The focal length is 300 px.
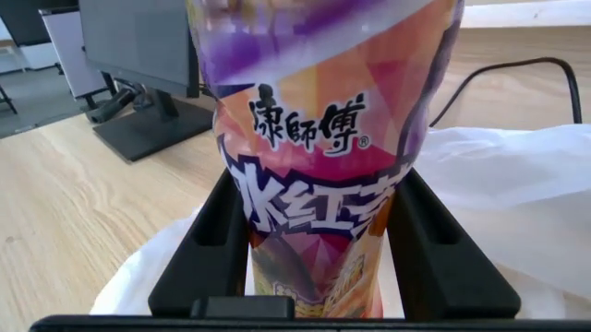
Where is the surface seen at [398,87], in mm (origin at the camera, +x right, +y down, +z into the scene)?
(21, -17, 62)

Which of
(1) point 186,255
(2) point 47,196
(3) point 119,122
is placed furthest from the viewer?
(3) point 119,122

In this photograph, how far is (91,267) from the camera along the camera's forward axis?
0.928 ft

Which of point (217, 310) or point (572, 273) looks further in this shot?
point (572, 273)

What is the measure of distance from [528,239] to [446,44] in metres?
0.200

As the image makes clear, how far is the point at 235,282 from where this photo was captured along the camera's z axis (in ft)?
0.253

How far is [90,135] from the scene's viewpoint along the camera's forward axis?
0.574 metres

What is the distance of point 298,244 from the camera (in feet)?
0.292

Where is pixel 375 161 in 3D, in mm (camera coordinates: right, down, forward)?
(19, -1, 72)

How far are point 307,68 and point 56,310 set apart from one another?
307 mm

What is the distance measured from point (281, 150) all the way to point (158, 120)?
0.569m

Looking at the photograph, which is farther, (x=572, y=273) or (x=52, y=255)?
(x=52, y=255)

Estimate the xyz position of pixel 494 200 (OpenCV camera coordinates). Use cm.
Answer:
(13.8, 2.3, 20.7)

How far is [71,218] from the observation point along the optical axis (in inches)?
13.87

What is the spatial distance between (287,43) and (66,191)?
18.37 inches

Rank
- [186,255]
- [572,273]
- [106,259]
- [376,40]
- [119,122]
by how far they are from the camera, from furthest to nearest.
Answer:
1. [119,122]
2. [106,259]
3. [572,273]
4. [186,255]
5. [376,40]

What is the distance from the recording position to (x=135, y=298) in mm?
133

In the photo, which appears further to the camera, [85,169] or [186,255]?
[85,169]

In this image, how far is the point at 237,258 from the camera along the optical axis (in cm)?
8.2

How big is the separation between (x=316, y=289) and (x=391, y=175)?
4.8cm

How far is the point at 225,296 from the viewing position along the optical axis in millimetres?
63

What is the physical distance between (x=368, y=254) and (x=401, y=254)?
1.0cm

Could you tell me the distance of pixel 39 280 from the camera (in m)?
0.277
